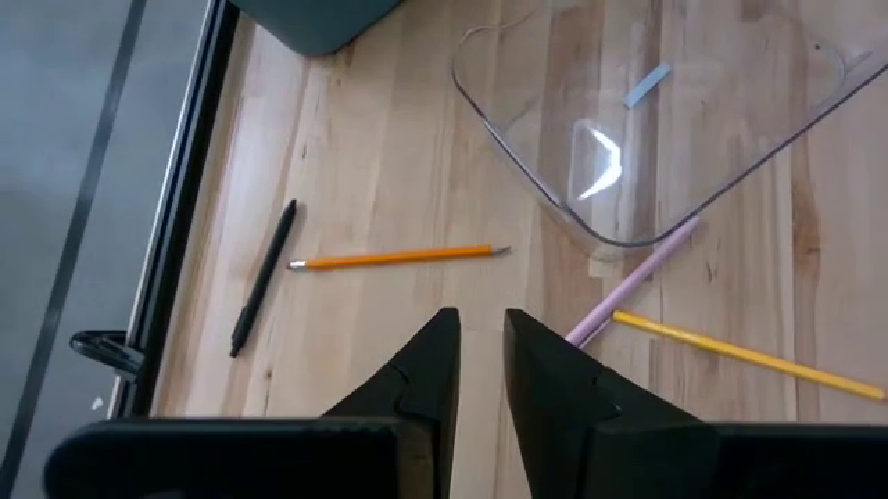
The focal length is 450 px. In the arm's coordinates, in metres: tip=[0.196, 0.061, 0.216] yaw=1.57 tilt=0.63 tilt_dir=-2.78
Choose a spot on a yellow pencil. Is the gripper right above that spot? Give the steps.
Yellow pencil: pixel (625, 318)
Spot straight below the gripper: (541, 352)
Offset right in the image ~ 0.060 m
Offset up in the image ~ 0.024 m
Image right, in the arm's axes = (cos(yaw), sin(yaw)) = (cos(1.57), sin(1.57)) = (0.001, 1.000)
Image up, in the arm's axes = (-sin(yaw), cos(yaw)) = (-1.000, 0.001)
Move = offset right * image right + offset up * image up = 0.060 * (0.001, 1.000) + 0.024 * (-1.000, 0.001) = (-0.024, 0.060) m
Target = tip + move = (0.196, 0.061) + (-0.024, 0.060) = (0.172, 0.121) m
Distance to move = sqrt((-0.024)**2 + 0.060**2) = 0.065 m
Lined up (within 0.02 m)? 0.065 >= 0.02, so no
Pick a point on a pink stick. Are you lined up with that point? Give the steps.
Pink stick: pixel (597, 319)
Spot straight below the gripper: (541, 352)
Offset right in the image ~ 0.041 m
Offset up in the image ~ 0.023 m
Image right, in the arm's axes = (cos(yaw), sin(yaw)) = (cos(1.57), sin(1.57)) = (0.001, 1.000)
Image up, in the arm's axes = (-sin(yaw), cos(yaw)) = (-1.000, 0.001)
Move = offset right * image right + offset up * image up = 0.041 * (0.001, 1.000) + 0.023 * (-1.000, 0.001) = (-0.023, 0.041) m
Target = tip + move = (0.196, 0.061) + (-0.023, 0.041) = (0.173, 0.102) m
Distance to move = sqrt((-0.023)**2 + 0.041**2) = 0.047 m
Lined up (within 0.02 m)? 0.047 >= 0.02, so no
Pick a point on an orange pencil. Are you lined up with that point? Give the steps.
Orange pencil: pixel (466, 251)
Spot straight below the gripper: (541, 352)
Offset right in the image ~ -0.054 m
Offset up in the image ~ 0.078 m
Image right, in the arm's axes = (cos(yaw), sin(yaw)) = (cos(1.57), sin(1.57)) = (0.001, 1.000)
Image up, in the arm's axes = (-sin(yaw), cos(yaw)) = (-1.000, 0.001)
Move = offset right * image right + offset up * image up = -0.054 * (0.001, 1.000) + 0.078 * (-1.000, 0.001) = (-0.078, -0.054) m
Target = tip + move = (0.196, 0.061) + (-0.078, -0.054) = (0.118, 0.007) m
Distance to move = sqrt((-0.078)**2 + (-0.054)**2) = 0.095 m
Lined up (within 0.02 m)? 0.095 >= 0.02, so no
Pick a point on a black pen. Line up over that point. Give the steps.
Black pen: pixel (254, 302)
Spot straight below the gripper: (541, 352)
Offset right in the image ~ -0.241 m
Offset up in the image ~ 0.043 m
Image right, in the arm's axes = (cos(yaw), sin(yaw)) = (cos(1.57), sin(1.57)) = (0.001, 1.000)
Image up, in the arm's axes = (-sin(yaw), cos(yaw)) = (-1.000, 0.001)
Move = offset right * image right + offset up * image up = -0.241 * (0.001, 1.000) + 0.043 * (-1.000, 0.001) = (-0.043, -0.241) m
Target = tip + move = (0.196, 0.061) + (-0.043, -0.241) = (0.153, -0.180) m
Distance to move = sqrt((-0.043)**2 + (-0.241)**2) = 0.245 m
Lined up before the move (within 0.02 m)? 0.245 >= 0.02, so no
